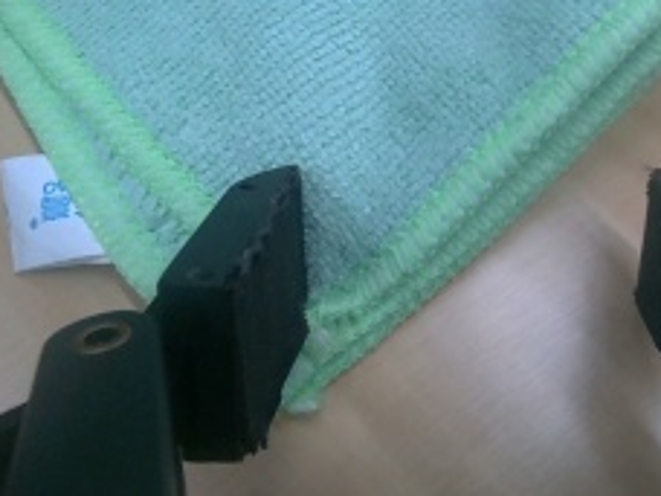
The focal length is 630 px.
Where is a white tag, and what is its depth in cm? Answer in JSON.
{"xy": [50, 233], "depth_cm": 11.4}
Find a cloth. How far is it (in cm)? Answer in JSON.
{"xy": [384, 7], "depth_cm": 11.7}
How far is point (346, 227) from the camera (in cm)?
9.3
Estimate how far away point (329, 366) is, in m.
0.101
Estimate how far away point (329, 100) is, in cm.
10.3
